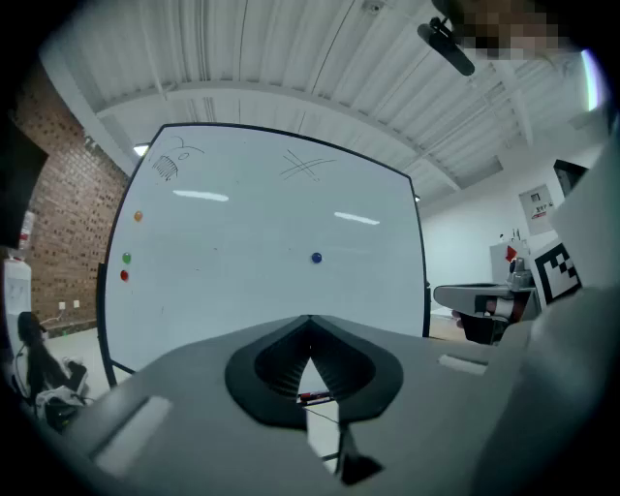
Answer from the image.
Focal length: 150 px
Query: Give me the direct distance from the surface at 181,288 to the large whiteboard @ 253,271. Report lengths in metres. Number only.
Result: 0.192
Query: how far is it the surface at 337,223 to the surface at 341,250
Report lengths in metres. Number only.
Result: 0.089
Query: Is the small blue magnet @ 317,257 more in the foreground than the large whiteboard @ 253,271? Reply YES or NO.
Result: NO
Query: For this image, determine the depth of the surface at 381,180. Report lengths in metres. Number only.
Result: 0.582
Query: Quick check: how far is the small blue magnet @ 317,257 from the surface at 440,233, in metres? Number only.
Result: 4.070
